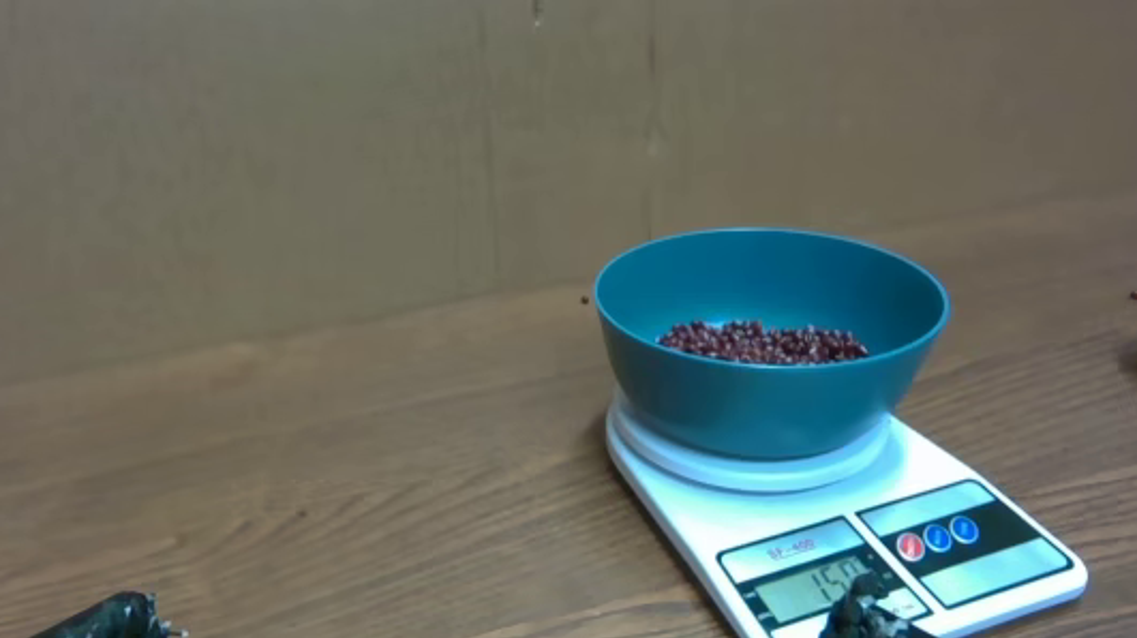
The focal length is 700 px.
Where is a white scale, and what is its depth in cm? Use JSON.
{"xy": [780, 525], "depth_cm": 31.4}
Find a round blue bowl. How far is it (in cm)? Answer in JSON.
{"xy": [780, 277], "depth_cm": 41.4}
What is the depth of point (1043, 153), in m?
0.716
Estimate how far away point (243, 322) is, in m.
0.588
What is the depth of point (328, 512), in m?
0.383
